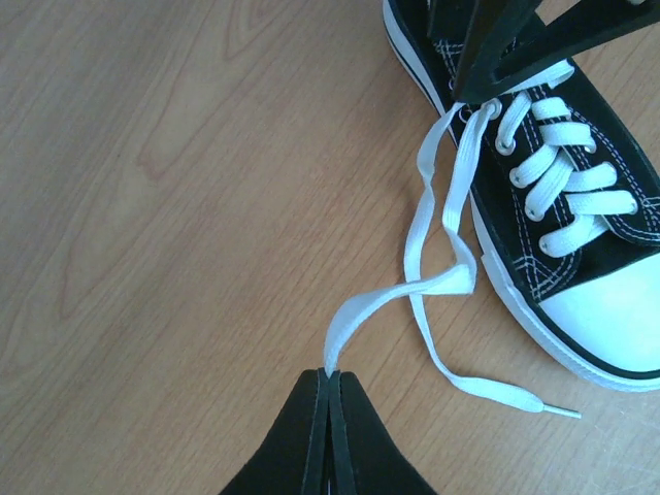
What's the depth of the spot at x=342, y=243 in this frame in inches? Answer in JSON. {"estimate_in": 9.2}
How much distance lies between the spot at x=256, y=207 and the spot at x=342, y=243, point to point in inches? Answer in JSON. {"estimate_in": 2.3}
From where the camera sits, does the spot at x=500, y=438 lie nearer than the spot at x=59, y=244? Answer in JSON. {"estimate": true}
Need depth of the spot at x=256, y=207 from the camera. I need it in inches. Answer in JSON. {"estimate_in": 9.6}
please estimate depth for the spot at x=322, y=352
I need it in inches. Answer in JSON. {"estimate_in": 9.0}
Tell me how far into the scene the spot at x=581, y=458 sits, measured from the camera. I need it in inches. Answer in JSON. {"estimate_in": 8.0}
